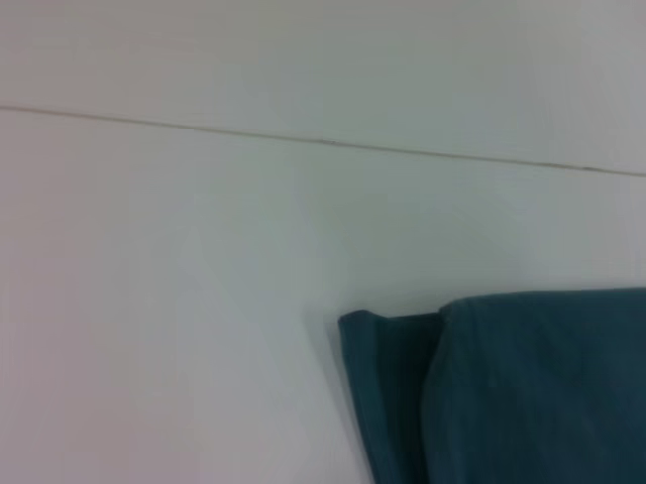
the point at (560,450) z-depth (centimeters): 24.7
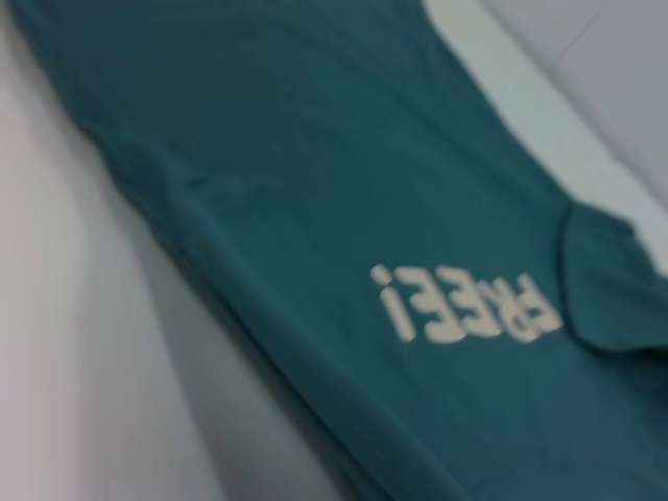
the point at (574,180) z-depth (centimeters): 72.5
